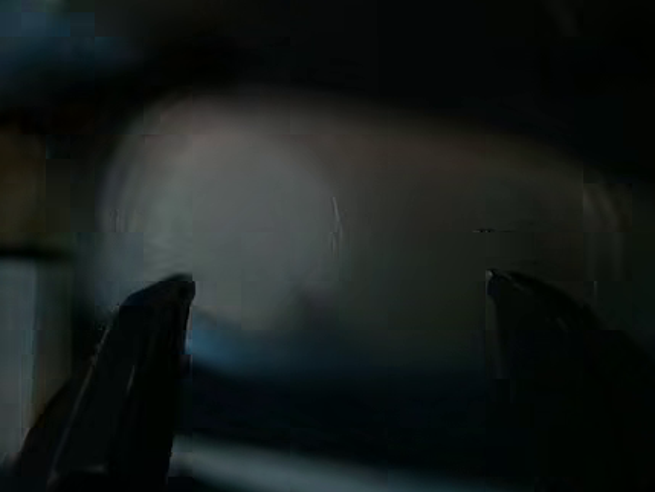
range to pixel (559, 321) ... 97 mm.
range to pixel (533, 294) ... 110 mm.
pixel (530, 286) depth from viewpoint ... 113 mm.
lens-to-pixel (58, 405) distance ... 78 mm.
